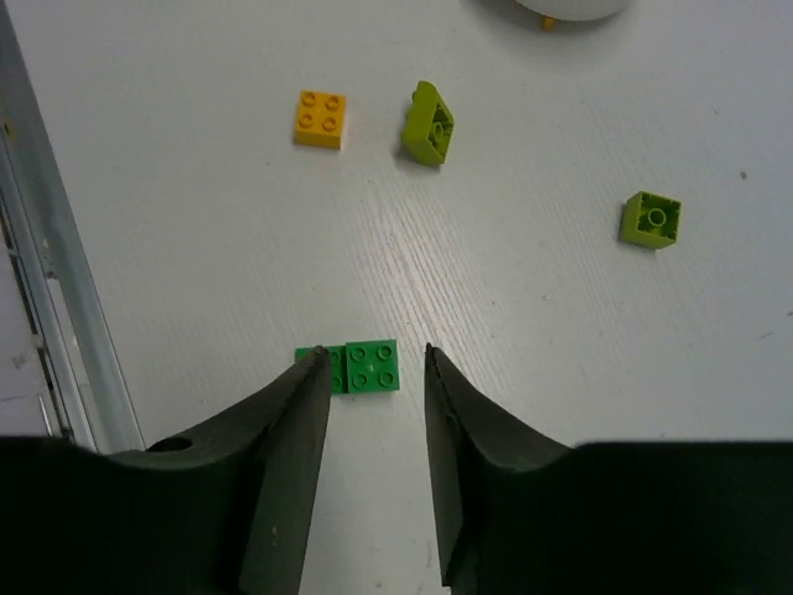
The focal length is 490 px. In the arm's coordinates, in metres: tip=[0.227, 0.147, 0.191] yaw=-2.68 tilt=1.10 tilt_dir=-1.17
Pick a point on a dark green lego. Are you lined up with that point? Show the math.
Dark green lego: pixel (373, 366)
Spot straight below the gripper: (357, 382)
Error right in the image ≈ 0.010 m
Error up in the image ≈ 0.011 m
Image right, in the arm's axes = (cos(yaw), sin(yaw)) = (cos(-2.68), sin(-2.68)) = (-0.895, -0.445)
Image up, in the arm's axes = (-sin(yaw), cos(yaw)) = (0.445, -0.895)
Move = error right × image right + error up × image up = 0.010 × (-0.895, -0.445) + 0.011 × (0.445, -0.895) = (-0.004, -0.014) m
Goal = tip + move = (0.227, 0.147) + (-0.004, -0.014) = (0.223, 0.133) m
Distance to move = √((-0.004)² + (-0.014)²) = 0.015 m
Lined up (within 0.02 m)? 0.015 < 0.02, so yes
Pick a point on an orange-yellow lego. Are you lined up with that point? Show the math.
Orange-yellow lego: pixel (320, 110)
Spot straight below the gripper: (357, 382)
Error right in the image ≈ -0.029 m
Error up in the image ≈ 0.186 m
Image right, in the arm's axes = (cos(yaw), sin(yaw)) = (cos(-2.68), sin(-2.68)) = (-0.895, -0.445)
Image up, in the arm's axes = (-sin(yaw), cos(yaw)) = (0.445, -0.895)
Move = error right × image right + error up × image up = -0.029 × (-0.895, -0.445) + 0.186 × (0.445, -0.895) = (0.109, -0.154) m
Goal = tip + move = (0.227, 0.147) + (0.109, -0.154) = (0.336, -0.007) m
Distance to move = √(0.109² + (-0.154)²) = 0.189 m
Lined up (within 0.02 m)? 0.189 ≥ 0.02, so no
